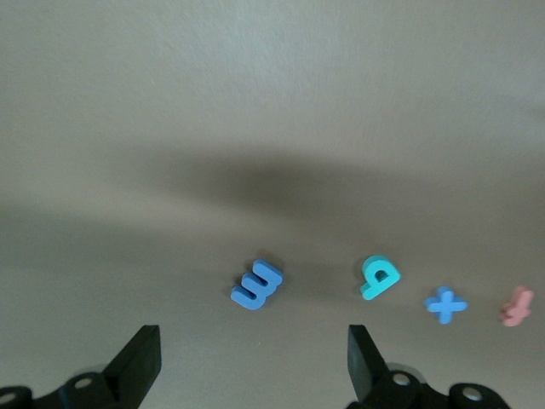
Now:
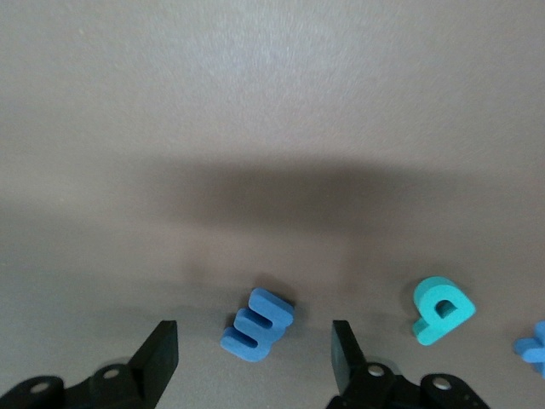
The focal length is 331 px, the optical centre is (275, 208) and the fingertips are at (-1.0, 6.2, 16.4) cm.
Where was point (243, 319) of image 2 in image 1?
[248, 280]
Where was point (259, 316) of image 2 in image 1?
[259, 277]
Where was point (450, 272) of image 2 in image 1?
[386, 252]
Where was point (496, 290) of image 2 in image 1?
[414, 265]
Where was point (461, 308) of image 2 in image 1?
[391, 275]
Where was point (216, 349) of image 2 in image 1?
[227, 301]
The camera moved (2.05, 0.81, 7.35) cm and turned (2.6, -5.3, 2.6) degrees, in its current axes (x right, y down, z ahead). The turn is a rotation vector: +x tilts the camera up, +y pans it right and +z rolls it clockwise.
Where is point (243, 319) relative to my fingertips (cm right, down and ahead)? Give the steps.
Same point in image 1: (248, 280)
Lens distortion: small
Without the rotation = (248, 280) rotated by (-2.6, 5.3, -2.6) degrees = (282, 296)
Disparity in x = 282 − 243 = 39 px
Pixels from centre = 282 − 275 = 7 px
Depth = (focal length × move right − pixels from centre × move ahead) / disparity = (331 × 2.05 − 7 × 7.35) / 39 = (678.55 − 51.45) / 39 = 627.1 / 39 = 16.1 cm
Right of the camera = (x − centre x) × depth / focal length = (243 − 275) × 16.1 / 331 = -1.6 cm
Down from the camera = (y − centre y) × depth / focal length = (319 − 208) × 16.1 / 331 = 5.4 cm
Offset = (right, down, depth) − fingertips = (-1.6, 5.4, 16.1) − (-1.0, 6.2, 16.4) = (-0.6, -0.8, -0.3) cm
Would the fingertips close on that exact spot? yes
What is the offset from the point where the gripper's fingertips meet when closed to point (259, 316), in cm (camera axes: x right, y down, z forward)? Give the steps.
Same point in image 1: (259, 277)
Lens distortion: small
Without the rotation = (259, 277) rotated by (-2.6, 5.3, -2.6) degrees = (293, 293)
Disparity in x = 293 − 259 = 34 px
Pixels from centre = 293 − 275 = 18 px
Depth = (focal length × move right − pixels from centre × move ahead) / disparity = (331 × 2.05 − 18 × 7.35) / 34 = (678.55 − 132.3) / 34 = 546.25 / 34 = 16.1 cm
Right of the camera = (x − centre x) × depth / focal length = (259 − 275) × 16.1 / 331 = -0.8 cm
Down from the camera = (y − centre y) × depth / focal length = (316 − 208) × 16.1 / 331 = 5.3 cm
Offset = (right, down, depth) − fingertips = (-0.8, 5.3, 16.1) − (-1.0, 6.2, 16.4) = (0.2, -0.9, -0.3) cm
Would the fingertips close on that exact spot? yes
